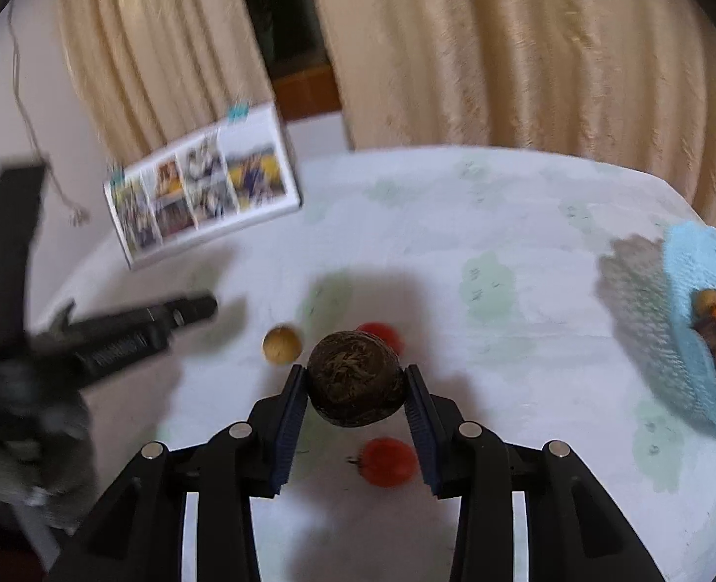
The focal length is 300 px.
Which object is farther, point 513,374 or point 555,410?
point 513,374

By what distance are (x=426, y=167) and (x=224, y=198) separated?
0.890ft

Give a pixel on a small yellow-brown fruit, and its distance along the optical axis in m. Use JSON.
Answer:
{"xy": [282, 345], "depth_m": 0.186}

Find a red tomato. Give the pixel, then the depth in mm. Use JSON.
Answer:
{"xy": [386, 461], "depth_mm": 119}

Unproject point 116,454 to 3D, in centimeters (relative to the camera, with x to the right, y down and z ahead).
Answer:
(-19.0, 12.8, 15.4)

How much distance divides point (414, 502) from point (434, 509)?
11 millimetres

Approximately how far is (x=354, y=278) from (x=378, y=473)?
16.0 cm

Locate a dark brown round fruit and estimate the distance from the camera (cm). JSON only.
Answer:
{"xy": [353, 378], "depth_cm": 10.8}

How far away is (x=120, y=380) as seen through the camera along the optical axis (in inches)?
8.36

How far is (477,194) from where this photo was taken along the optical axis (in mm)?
309

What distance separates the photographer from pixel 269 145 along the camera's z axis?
1.108 ft

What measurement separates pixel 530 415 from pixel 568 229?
198mm

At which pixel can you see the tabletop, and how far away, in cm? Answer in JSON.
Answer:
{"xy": [527, 360], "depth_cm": 16.0}

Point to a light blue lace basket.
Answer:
(690, 320)

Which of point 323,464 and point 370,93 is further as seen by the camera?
point 370,93

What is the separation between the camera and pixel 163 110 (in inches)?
22.19

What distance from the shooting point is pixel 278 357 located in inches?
7.34

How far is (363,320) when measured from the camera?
0.213 m

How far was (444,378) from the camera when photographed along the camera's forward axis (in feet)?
0.545

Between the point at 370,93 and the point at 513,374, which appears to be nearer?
the point at 513,374

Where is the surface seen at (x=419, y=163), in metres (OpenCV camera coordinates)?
(0.084, -0.173, 0.381)

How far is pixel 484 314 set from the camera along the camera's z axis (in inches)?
7.59
